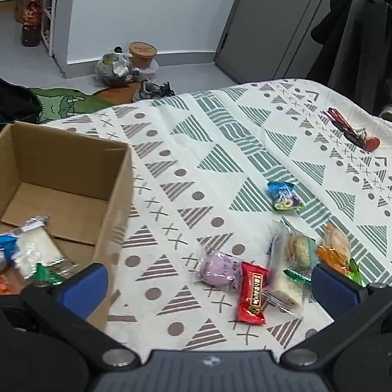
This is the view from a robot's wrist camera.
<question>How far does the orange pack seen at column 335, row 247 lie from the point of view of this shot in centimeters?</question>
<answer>36.0cm</answer>
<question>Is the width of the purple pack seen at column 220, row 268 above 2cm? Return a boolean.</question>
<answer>True</answer>
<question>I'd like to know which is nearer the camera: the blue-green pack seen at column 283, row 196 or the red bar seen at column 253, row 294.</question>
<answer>The red bar</answer>
